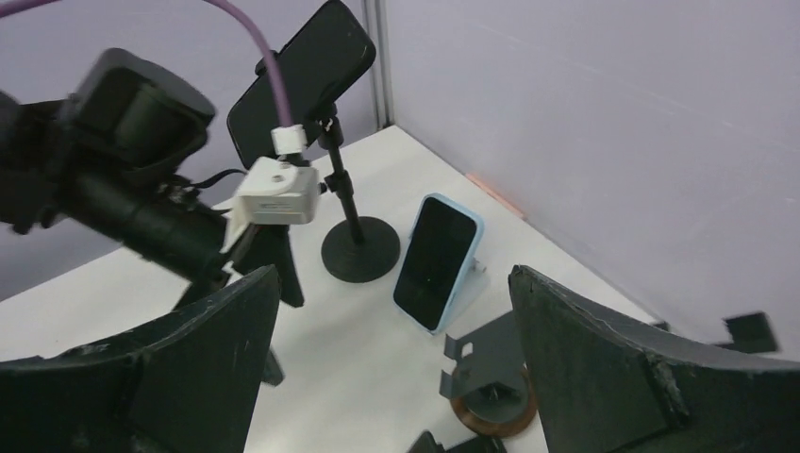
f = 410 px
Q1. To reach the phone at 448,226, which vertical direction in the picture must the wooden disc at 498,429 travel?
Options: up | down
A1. up

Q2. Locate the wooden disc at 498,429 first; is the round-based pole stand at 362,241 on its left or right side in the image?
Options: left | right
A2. left

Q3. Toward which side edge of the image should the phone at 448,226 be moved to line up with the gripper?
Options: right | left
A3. left

